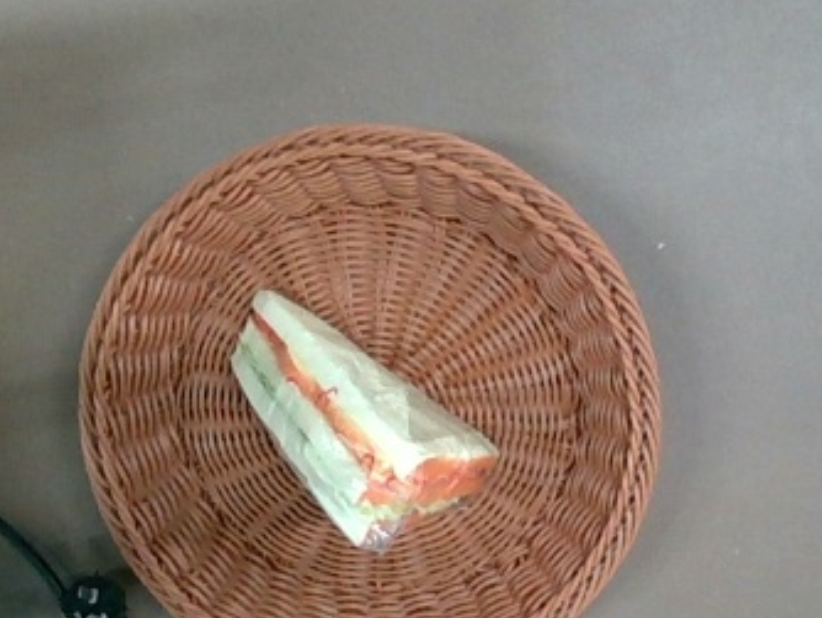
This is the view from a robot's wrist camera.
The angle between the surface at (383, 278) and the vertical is 86 deg.
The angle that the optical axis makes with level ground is 82 deg.
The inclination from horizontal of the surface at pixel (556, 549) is 59 deg.
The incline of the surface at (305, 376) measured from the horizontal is 45 deg.
